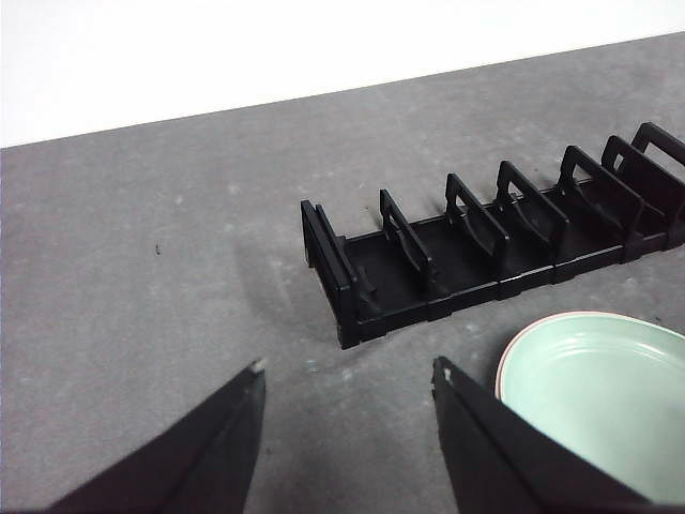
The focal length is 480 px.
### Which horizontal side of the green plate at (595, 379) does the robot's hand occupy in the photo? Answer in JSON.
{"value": "left"}

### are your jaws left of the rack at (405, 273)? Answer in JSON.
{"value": true}

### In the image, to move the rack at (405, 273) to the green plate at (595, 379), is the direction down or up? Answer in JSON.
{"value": "down"}

